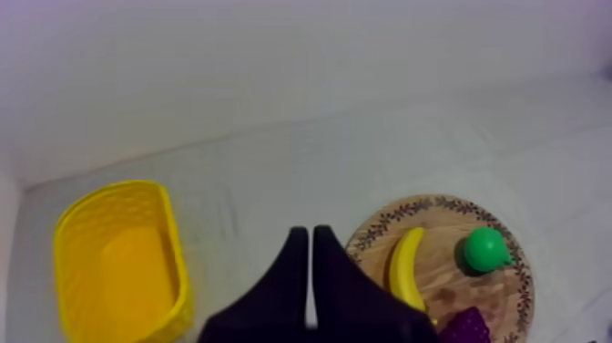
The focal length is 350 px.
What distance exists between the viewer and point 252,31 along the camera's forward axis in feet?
1.80

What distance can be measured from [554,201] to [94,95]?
0.90 m

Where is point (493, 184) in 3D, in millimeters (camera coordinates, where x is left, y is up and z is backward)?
(-365, -20, -616)

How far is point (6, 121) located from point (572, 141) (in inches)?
48.97

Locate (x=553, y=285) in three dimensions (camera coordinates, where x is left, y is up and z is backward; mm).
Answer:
(-426, -192, -474)

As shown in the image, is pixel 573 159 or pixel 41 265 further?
pixel 573 159

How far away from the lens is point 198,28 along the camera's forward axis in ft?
1.69

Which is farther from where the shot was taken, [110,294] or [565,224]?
[565,224]

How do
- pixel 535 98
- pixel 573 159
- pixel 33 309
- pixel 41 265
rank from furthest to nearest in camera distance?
pixel 535 98 → pixel 573 159 → pixel 41 265 → pixel 33 309

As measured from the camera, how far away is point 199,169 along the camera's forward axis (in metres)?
0.64

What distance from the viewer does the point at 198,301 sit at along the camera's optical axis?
49.3 cm

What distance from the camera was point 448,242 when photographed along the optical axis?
1.793 ft

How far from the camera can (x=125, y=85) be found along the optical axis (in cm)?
53.9

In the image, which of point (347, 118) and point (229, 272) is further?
point (347, 118)

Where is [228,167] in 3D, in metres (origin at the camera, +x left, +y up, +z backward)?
(0.144, 0.013, -0.646)

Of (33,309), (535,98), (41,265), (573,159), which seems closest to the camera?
(33,309)

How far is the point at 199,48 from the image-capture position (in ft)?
1.77

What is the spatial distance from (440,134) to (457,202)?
17.3 cm

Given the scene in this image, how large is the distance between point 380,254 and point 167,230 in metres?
0.34

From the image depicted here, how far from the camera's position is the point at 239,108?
25.71 inches

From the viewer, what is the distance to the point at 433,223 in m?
0.57

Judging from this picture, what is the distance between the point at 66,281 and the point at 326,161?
489 mm

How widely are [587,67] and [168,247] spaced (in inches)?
51.93
